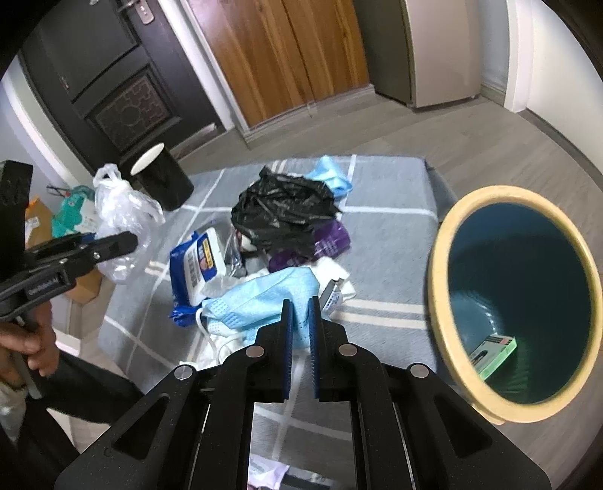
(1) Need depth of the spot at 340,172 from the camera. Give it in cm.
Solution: around 28.0cm
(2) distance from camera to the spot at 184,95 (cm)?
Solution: around 96.0cm
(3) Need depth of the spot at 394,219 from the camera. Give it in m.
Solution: around 0.251m
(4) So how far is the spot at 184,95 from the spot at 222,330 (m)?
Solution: around 1.366m
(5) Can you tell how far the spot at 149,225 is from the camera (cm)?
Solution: around 15.4cm
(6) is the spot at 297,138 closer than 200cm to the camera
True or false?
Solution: true
